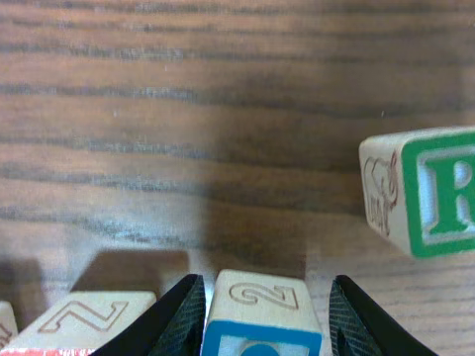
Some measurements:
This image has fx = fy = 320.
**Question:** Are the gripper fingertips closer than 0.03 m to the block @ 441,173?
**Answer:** No

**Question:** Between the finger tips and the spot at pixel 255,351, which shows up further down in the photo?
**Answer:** The spot at pixel 255,351

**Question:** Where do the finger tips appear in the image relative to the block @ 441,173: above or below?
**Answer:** Below

